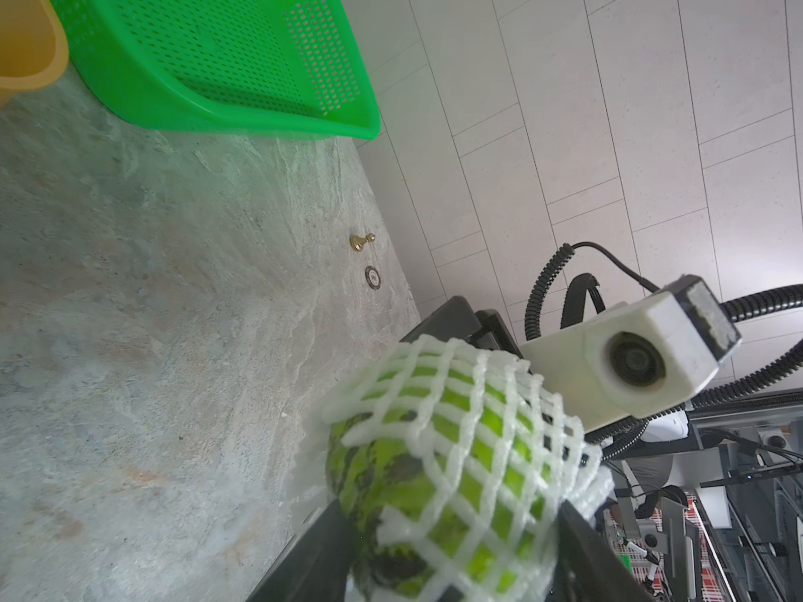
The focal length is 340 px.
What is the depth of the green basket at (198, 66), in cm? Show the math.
Physical size ≈ 33.1 cm
Opposite edges: (78, 69), (365, 69)
Apparent size = 365 - 78 = 287 px
Distance from the camera = focal length · physical size / apparent size = 340 · 33.1 / 287 = 39.2 cm
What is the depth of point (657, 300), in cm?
12.1
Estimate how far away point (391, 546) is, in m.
0.072
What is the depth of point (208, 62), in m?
0.369
